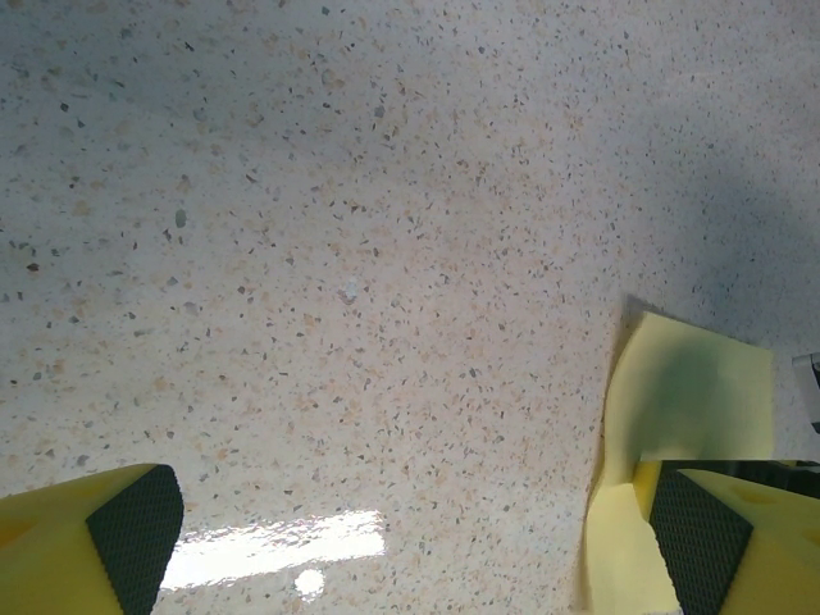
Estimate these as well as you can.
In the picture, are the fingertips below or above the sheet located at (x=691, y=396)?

In the picture, the fingertips are below the sheet located at (x=691, y=396).

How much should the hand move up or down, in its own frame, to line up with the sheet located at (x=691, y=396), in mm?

It's 135 millimetres down in the gripper's frame.

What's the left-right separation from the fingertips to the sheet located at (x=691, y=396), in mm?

187 millimetres to the right, approximately.

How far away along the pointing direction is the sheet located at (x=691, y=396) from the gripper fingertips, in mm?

Looks like 209 millimetres.

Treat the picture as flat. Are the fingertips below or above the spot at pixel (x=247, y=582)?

In the picture, the fingertips are above the spot at pixel (x=247, y=582).

